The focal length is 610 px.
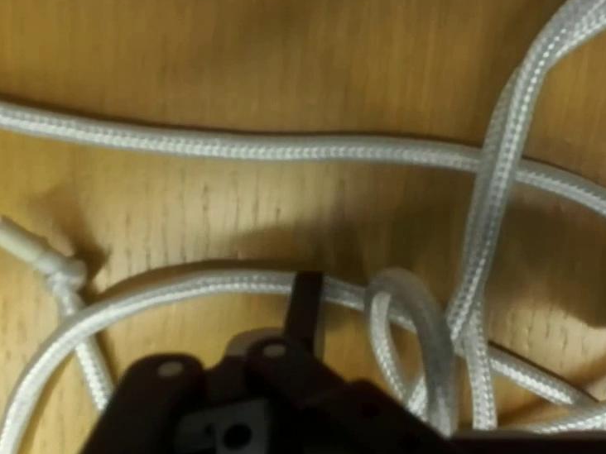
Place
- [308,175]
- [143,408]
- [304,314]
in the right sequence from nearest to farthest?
[143,408] < [304,314] < [308,175]

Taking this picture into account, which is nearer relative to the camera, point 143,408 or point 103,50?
point 143,408

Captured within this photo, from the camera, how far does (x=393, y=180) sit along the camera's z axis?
0.156 metres

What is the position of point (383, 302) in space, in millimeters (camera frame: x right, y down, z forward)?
(21, 19, 154)

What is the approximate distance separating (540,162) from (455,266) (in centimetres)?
3.5

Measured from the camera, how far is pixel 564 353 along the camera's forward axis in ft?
0.536

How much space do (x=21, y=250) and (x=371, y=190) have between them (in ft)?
0.293

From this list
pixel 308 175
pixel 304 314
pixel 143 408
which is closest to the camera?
pixel 143 408

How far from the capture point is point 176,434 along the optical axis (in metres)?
0.101

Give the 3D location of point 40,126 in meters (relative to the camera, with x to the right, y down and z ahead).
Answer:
(-0.064, -0.025, 0.155)

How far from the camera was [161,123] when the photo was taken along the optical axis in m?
0.159

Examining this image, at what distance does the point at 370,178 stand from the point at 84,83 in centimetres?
7.6

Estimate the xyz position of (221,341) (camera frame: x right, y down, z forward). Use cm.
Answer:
(-2.2, 3.2, 17.1)

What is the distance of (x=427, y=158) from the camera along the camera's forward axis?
0.150 metres

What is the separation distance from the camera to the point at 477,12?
0.476ft

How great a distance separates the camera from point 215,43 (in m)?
0.152

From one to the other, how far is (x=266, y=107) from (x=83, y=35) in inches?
1.89

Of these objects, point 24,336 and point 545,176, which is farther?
point 24,336

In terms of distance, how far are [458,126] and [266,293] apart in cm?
6.8

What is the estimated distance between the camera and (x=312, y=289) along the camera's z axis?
14.8 centimetres

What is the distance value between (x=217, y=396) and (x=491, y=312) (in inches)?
3.25

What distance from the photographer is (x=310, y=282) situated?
15.1 cm
